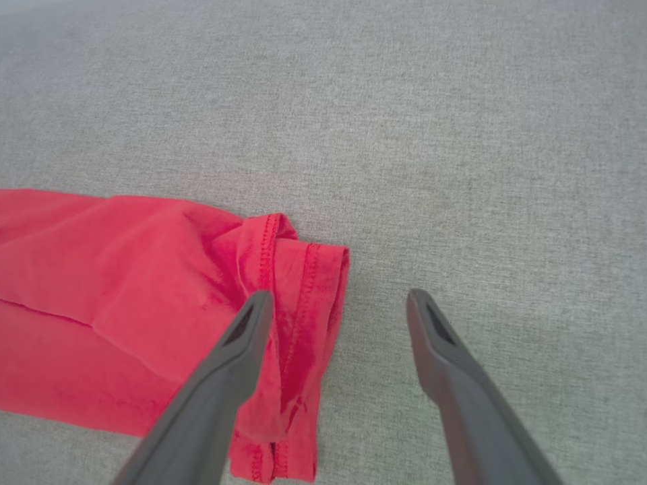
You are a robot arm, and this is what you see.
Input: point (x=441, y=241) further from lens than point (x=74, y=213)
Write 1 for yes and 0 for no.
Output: 0
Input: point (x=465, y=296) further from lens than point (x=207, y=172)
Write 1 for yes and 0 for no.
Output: 0
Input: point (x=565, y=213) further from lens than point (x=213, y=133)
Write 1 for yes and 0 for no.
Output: 0
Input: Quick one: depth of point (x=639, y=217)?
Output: 16.2 cm
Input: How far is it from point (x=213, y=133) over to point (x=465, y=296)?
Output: 18.4 cm
